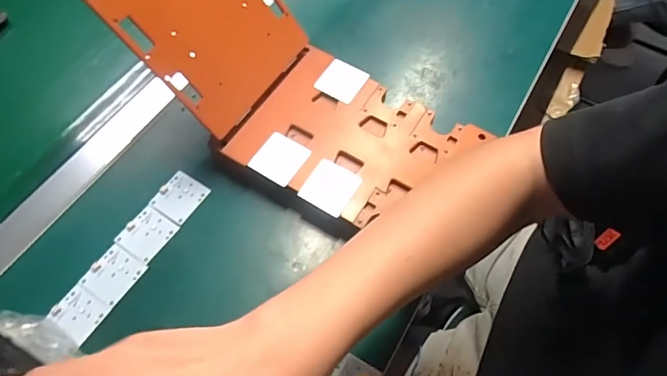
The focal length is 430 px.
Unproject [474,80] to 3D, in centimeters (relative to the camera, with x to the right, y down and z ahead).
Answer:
(17.3, -13.2, 52.7)

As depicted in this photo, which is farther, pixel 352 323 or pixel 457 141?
pixel 457 141

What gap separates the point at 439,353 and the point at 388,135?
0.811 ft

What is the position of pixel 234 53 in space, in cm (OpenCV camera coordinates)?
(-9.9, -13.4, 43.1)

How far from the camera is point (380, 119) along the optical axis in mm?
455

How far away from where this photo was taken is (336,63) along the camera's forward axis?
48.2 centimetres

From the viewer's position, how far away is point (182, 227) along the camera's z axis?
16.98 inches

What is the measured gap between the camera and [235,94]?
43.0 centimetres

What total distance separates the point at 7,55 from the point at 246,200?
403mm

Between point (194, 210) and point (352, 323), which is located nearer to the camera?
point (352, 323)

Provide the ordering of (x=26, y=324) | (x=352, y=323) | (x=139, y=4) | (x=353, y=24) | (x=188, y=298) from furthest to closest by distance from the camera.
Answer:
(x=353, y=24)
(x=188, y=298)
(x=139, y=4)
(x=26, y=324)
(x=352, y=323)

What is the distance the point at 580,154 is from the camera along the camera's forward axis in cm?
26.5

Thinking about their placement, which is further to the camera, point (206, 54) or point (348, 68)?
point (348, 68)

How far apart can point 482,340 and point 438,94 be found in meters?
0.287

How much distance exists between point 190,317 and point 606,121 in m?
0.369

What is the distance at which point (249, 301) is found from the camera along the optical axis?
0.411 meters

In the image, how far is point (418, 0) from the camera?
59.0 centimetres

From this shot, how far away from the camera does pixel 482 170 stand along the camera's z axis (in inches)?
12.20

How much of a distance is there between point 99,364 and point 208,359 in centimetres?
4.8

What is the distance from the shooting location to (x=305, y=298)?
249mm

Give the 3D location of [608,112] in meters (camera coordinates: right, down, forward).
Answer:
(0.171, -0.047, 0.267)

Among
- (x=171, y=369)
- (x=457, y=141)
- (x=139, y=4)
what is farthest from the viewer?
(x=457, y=141)

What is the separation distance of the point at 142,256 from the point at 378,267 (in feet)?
0.862
